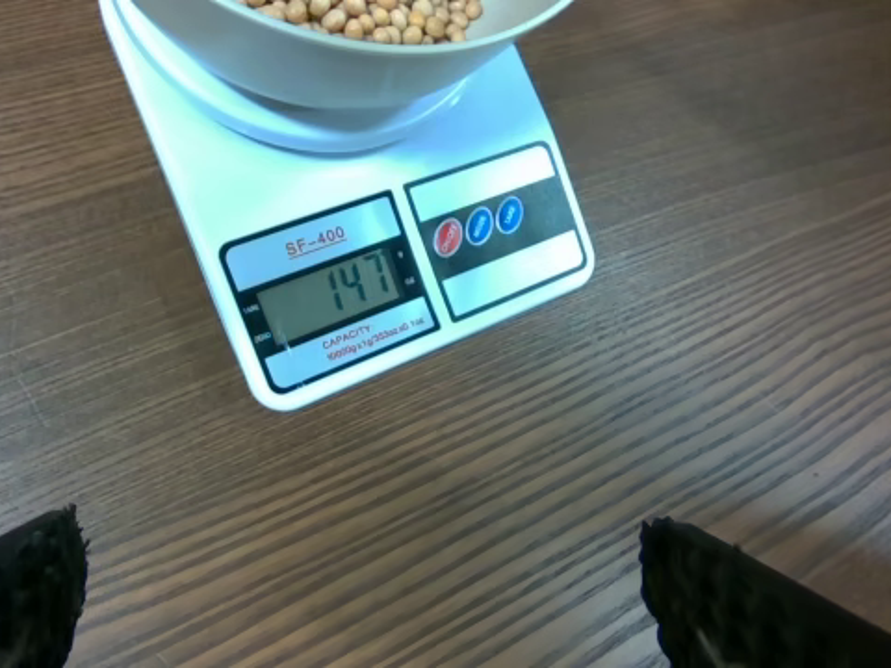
[request] In this wrist-cam shot, is the white digital scale near column 201, row 193 on the left or the right side of the fingers?
[reply] Left.
[request] Find how much the white digital scale near column 201, row 193 is above or below the end effector axis, per the wrist camera.
[reply] 1.0 inches up.
[request] After going 3 inches forward, am I still short of the white digital scale near column 201, row 193?
[reply] Yes.
